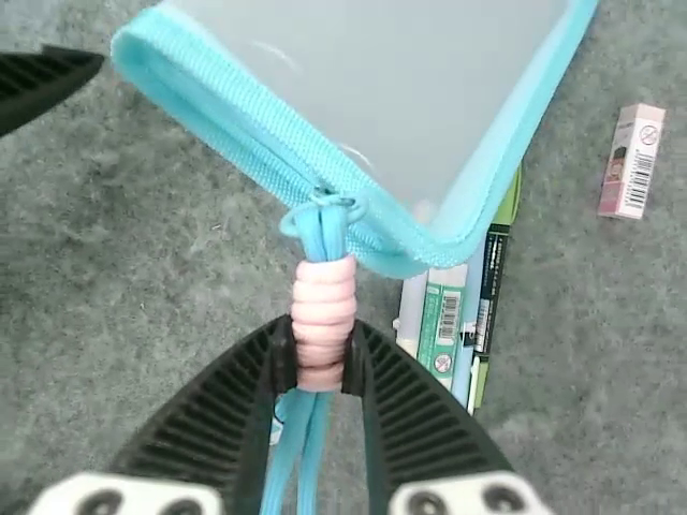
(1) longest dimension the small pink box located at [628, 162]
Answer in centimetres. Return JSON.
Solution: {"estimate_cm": 6.4}
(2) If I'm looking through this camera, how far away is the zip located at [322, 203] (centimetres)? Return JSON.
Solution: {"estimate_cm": 12.0}
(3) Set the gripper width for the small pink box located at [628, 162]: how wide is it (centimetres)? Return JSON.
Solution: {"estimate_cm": 2.4}
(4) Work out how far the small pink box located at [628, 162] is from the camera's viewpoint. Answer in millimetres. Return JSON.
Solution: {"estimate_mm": 264}
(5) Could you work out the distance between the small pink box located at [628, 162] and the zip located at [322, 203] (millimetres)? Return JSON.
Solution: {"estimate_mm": 216}
